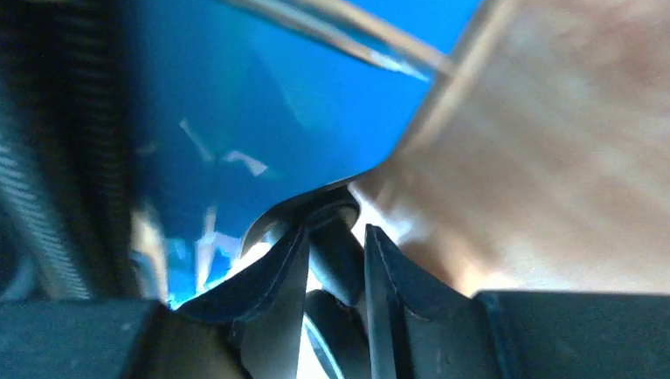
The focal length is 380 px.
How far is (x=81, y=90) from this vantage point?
73 millimetres

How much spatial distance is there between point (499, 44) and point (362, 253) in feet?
0.279

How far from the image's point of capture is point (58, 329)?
3.3cm

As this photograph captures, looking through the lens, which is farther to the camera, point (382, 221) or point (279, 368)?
point (382, 221)

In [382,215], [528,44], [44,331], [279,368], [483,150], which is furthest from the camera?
[382,215]

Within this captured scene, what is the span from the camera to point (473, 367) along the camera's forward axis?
38 mm

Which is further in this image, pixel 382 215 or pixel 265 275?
pixel 382 215

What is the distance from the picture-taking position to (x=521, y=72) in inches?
4.33

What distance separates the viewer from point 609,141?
0.098m

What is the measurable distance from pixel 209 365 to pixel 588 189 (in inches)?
4.21

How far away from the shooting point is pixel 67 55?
0.068 meters

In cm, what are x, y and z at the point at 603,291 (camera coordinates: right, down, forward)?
(7.9, 3.0, 10.9)

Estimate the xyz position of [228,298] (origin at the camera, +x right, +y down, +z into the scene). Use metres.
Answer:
(-0.022, 0.022, 0.076)

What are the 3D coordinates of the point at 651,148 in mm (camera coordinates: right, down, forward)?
(78, -10, 91)

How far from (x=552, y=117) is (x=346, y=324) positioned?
9.6 centimetres

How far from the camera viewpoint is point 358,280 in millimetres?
137

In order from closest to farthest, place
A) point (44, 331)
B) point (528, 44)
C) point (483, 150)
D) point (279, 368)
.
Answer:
point (44, 331), point (279, 368), point (528, 44), point (483, 150)

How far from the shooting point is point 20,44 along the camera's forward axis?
0.062 meters

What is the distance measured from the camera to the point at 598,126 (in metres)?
0.098

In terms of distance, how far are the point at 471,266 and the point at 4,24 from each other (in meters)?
0.147

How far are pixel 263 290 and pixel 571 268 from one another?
9.4 centimetres

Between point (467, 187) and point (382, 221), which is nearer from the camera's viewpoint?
point (467, 187)

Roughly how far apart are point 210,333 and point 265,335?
21 millimetres
